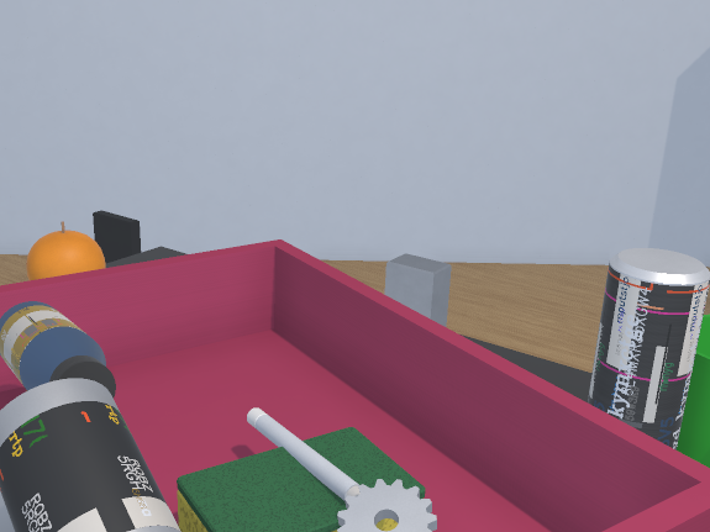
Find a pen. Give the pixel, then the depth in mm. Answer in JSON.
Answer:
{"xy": [304, 454], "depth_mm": 426}

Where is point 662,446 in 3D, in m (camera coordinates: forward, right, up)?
(0.387, 0.144, -0.084)

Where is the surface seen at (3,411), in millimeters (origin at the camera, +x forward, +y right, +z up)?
(361, -159, -66)

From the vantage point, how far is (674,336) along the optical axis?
447mm

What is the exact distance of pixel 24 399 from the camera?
1.185 feet

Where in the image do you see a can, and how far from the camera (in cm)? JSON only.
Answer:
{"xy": [648, 340], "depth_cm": 44.9}

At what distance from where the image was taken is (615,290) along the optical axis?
0.457 meters

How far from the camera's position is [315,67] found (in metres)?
2.904

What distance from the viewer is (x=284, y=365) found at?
607mm

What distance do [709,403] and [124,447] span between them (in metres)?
0.328

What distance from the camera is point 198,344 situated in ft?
2.074

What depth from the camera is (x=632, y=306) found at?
1.474ft

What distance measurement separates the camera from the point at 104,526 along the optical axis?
321 millimetres

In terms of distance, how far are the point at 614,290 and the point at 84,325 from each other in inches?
14.01
